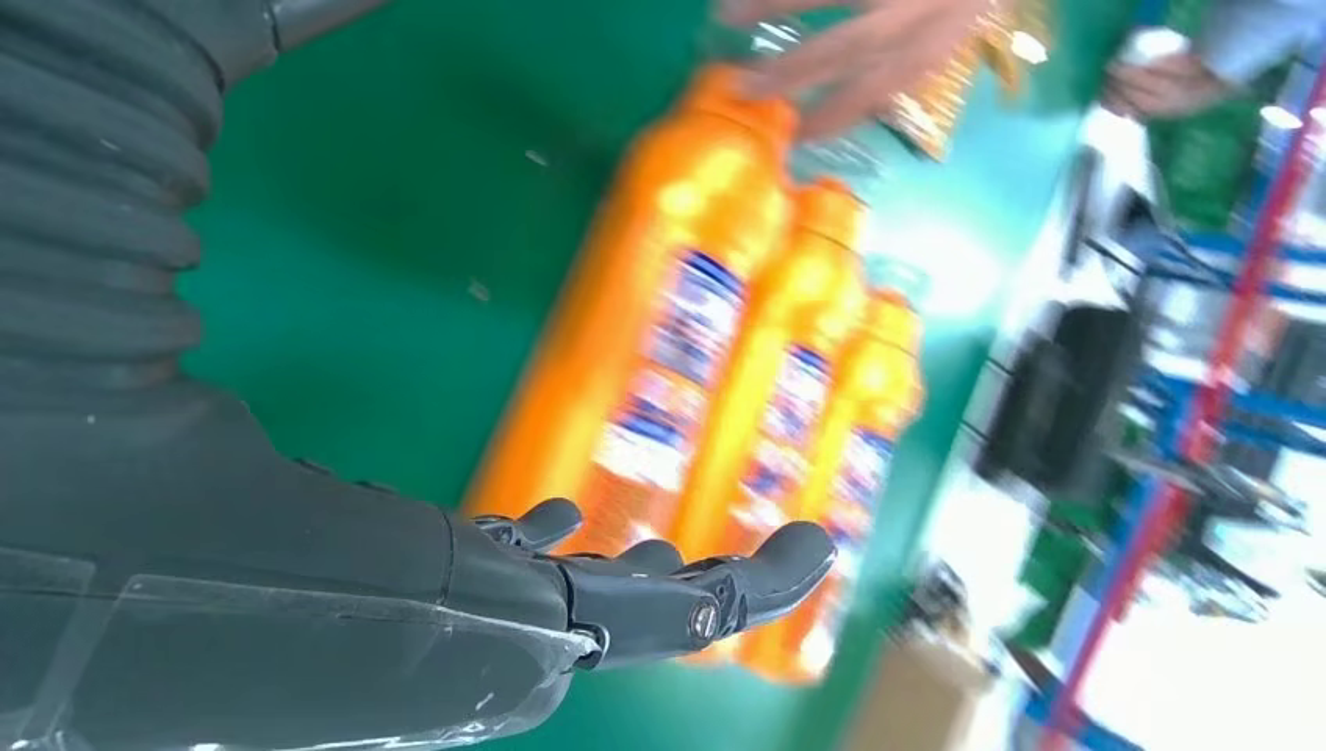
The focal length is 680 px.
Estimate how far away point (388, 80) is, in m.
0.238
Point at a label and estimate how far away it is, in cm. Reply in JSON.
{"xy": [776, 473], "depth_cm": 36.2}
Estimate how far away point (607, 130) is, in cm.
31.0
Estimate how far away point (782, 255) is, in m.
0.359
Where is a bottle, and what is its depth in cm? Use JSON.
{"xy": [876, 390], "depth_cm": 44.5}
